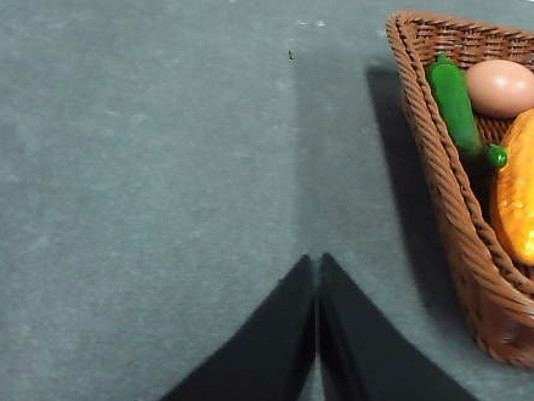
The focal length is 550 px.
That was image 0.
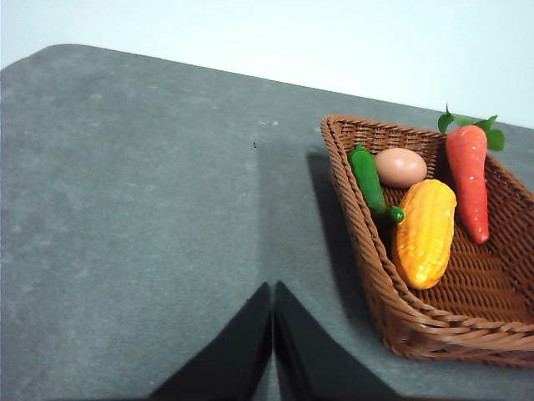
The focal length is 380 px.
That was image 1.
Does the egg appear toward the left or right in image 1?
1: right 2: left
1: right
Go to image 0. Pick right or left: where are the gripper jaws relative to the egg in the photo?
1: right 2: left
2: left
